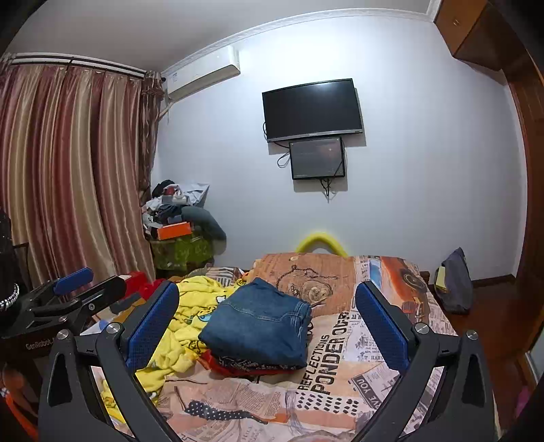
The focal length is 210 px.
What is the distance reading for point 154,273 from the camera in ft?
5.654

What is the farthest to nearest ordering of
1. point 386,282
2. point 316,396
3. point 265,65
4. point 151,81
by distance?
point 151,81 > point 265,65 > point 386,282 > point 316,396

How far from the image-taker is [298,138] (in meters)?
1.468

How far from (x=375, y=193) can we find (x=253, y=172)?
3.272 ft

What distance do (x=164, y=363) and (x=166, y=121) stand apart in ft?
7.698

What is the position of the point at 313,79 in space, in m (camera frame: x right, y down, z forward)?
(0.379, -1.152, 1.343)

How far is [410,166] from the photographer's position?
122.4 centimetres

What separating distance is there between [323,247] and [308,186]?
19.08 inches

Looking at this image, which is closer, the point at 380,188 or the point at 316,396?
the point at 316,396

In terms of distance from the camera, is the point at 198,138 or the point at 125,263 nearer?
the point at 125,263

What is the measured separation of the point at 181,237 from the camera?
1600mm

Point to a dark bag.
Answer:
(454, 282)

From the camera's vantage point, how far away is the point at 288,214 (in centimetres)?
167.8

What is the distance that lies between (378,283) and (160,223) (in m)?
1.644

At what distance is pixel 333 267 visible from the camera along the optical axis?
86.6 cm

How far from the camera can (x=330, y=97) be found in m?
1.281

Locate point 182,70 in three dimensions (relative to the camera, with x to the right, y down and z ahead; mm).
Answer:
(-853, -1583, 1599)

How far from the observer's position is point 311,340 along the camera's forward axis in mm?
513
